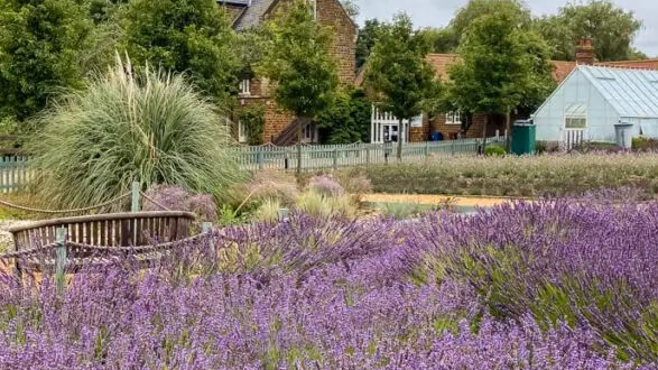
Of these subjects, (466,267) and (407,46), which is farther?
(407,46)

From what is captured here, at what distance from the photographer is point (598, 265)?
4248mm

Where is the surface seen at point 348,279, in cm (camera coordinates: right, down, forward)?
(11, 58, 524)

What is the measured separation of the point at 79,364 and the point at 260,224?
440 centimetres

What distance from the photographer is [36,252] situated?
516 cm

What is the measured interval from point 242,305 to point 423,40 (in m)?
25.7

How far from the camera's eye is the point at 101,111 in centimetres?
1243

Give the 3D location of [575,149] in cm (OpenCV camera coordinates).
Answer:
(813, -119, 2896)

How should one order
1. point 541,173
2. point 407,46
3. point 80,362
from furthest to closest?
point 407,46 > point 541,173 > point 80,362

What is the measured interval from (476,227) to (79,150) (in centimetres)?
766

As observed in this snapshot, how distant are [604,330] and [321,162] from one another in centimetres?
2165

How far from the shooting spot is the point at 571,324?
4.08m

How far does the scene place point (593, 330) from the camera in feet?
12.2

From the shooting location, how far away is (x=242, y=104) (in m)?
34.2

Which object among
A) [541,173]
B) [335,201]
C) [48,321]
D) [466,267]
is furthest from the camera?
[541,173]

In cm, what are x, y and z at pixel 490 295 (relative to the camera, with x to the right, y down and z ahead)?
(85, 59, 463)

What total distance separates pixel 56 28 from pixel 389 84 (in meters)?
13.2

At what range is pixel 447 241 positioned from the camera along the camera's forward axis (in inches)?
233

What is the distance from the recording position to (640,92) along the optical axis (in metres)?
34.5

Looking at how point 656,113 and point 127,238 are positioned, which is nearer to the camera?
point 127,238

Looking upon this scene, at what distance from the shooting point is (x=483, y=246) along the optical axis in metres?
5.33

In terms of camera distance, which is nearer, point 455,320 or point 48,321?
point 48,321

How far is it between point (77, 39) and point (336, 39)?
21250 millimetres
